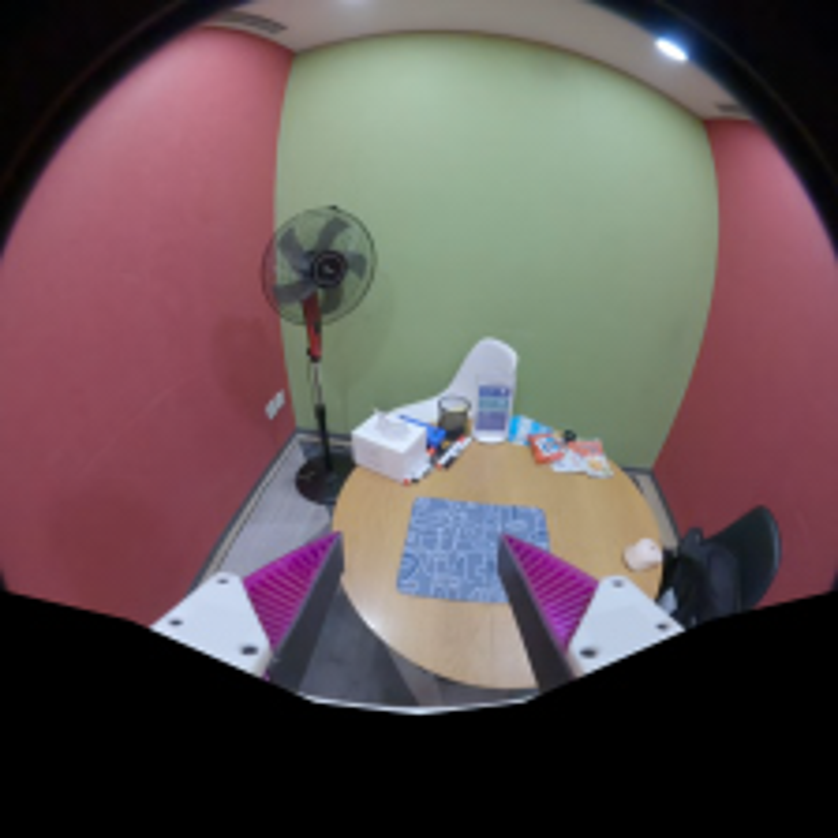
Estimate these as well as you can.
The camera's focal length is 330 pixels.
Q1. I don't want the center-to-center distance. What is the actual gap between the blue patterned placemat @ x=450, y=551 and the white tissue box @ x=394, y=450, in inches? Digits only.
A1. 2.6

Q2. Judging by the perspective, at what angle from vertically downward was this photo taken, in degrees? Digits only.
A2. 57

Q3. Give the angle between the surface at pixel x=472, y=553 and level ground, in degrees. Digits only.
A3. 0

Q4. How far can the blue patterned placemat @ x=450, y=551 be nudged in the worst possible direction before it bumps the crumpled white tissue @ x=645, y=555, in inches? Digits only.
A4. 7.2

